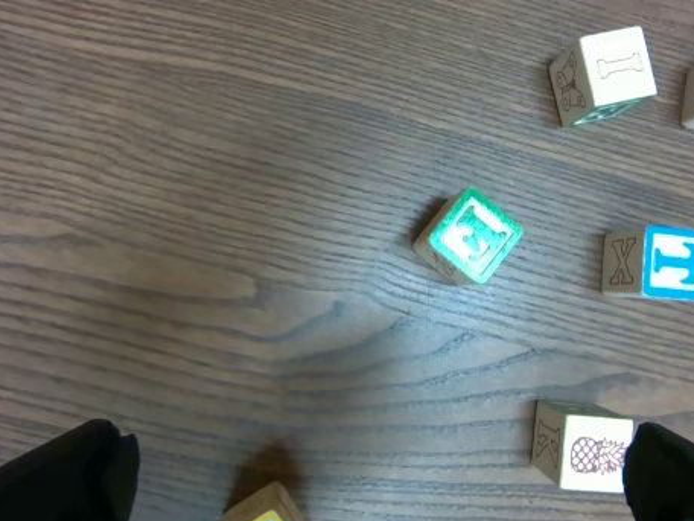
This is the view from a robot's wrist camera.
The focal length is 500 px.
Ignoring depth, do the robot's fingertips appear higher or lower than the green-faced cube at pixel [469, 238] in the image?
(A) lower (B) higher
(A)
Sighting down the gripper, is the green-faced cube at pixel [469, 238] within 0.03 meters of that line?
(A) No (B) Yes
(A)
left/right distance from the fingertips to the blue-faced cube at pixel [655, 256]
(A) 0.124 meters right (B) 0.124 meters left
(A)
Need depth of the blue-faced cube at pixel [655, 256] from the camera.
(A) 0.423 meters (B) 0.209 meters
(B)
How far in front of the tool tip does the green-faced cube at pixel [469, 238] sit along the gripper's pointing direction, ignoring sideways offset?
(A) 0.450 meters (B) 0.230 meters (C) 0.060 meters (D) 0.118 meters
(D)
